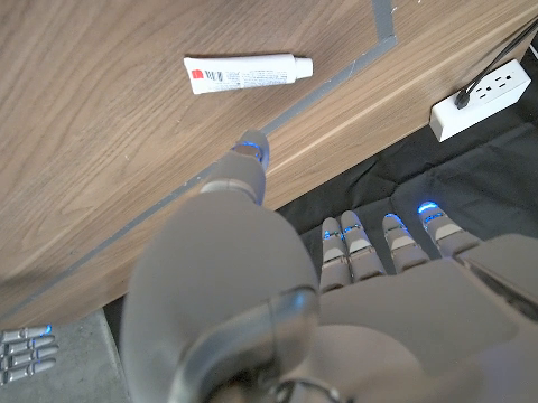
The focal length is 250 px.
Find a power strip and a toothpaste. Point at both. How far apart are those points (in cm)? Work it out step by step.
Power strip: pixel (500, 88), depth ≈ 41.9 cm
Toothpaste: pixel (229, 73), depth ≈ 23.5 cm
Difference in the image plane ≈ 40.7 cm
Depth difference = 41.9 - 23.5 = 18.4 cm
Straight-line distance = sqrt(difference in the image plane^2 + depth difference^2) = sqrt(40.7^2 + 18.4^2) = 44.7 cm
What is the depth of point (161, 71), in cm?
22.3
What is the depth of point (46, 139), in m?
0.242
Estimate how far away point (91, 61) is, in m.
0.196
